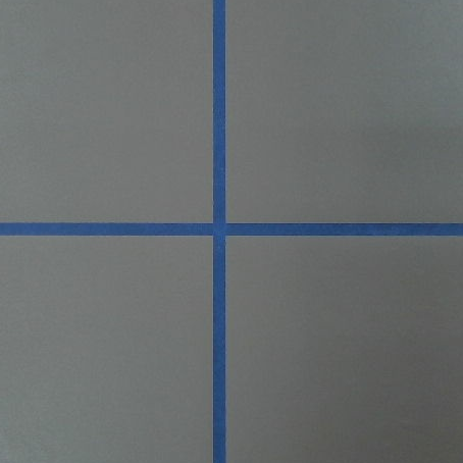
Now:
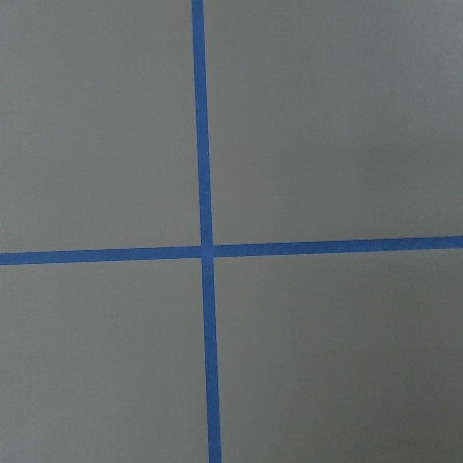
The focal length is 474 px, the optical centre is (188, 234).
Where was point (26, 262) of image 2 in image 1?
[33, 233]
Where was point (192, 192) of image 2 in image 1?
[206, 167]
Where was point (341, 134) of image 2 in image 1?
[362, 113]
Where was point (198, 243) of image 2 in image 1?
[210, 220]
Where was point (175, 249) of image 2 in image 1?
[187, 225]
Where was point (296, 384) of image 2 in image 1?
[304, 368]
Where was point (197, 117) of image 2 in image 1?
[214, 91]
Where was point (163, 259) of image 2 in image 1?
[174, 235]
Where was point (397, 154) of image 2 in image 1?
[418, 137]
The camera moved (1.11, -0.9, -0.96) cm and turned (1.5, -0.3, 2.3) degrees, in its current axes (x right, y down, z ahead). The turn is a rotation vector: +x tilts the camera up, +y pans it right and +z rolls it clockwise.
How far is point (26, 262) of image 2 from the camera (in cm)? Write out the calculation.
Same point in image 1: (33, 233)
Lens distortion: small
Without the rotation = (33, 233) rotated by (-1.5, 0.3, -2.3) degrees = (36, 252)
Shift in x = 36 - 26 = 10 px
Pixels from centre = 36 - 188 = -152 px
Depth = (focal length * move right - pixels from centre * move ahead) / shift = (474 * 1.11 - (-152) * (-0.96)) / 10 = (526.14 - 145.92) / 10 = 380.22 / 10 = 38.0 cm
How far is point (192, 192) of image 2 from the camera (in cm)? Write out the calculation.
Same point in image 1: (206, 167)
Lens distortion: small
Without the rotation = (206, 167) rotated by (-1.5, 0.3, -2.3) degrees = (206, 179)
Shift in x = 206 - 192 = 14 px
Pixels from centre = 206 - 188 = 18 px
Depth = (focal length * move right - pixels from centre * move ahead) / shift = (474 * 1.11 - 18 * (-0.96)) / 14 = (526.14 - (-17.28)) / 14 = 543.42 / 14 = 38.8 cm
